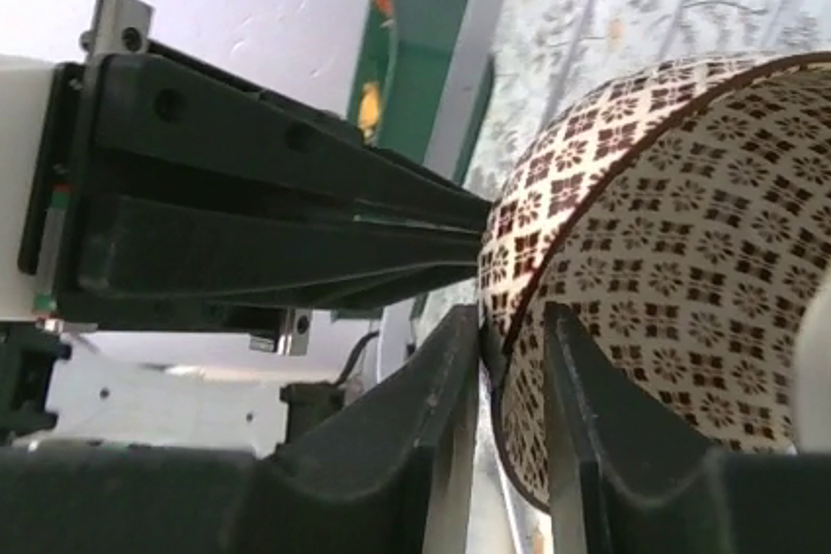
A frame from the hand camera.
Input: tcp to the patterned bowl at (x=685, y=206) along the approach axis, how far
A rough figure will do. Tell me briefly.
Output: Roughly 46 mm.
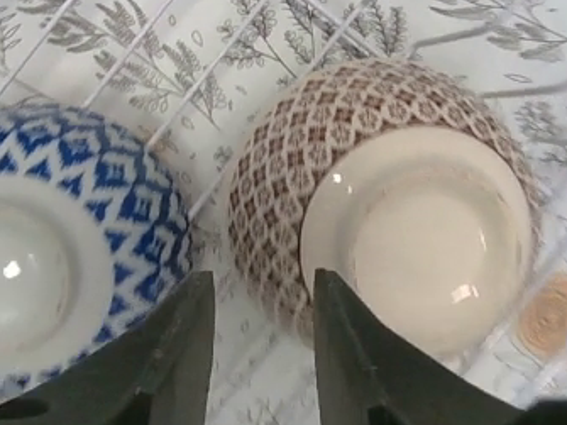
Input: tcp to the beige bowl at (x=347, y=104) along the approach axis, how far
A rough figure will do. Tell me briefly.
Output: Roughly 81 mm.
